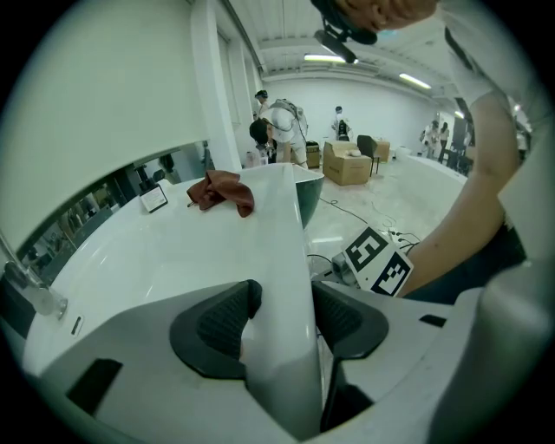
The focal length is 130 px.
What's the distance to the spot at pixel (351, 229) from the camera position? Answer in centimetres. Roughly 130.8 cm
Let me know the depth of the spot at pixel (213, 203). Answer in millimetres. Roughly 262 mm
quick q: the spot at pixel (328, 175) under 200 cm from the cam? No
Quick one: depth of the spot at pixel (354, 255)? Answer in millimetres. Roughly 162 mm
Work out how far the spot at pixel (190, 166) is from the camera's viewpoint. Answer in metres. Roughly 1.214 m
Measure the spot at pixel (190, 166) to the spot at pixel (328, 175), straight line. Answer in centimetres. Roughly 234.1 cm
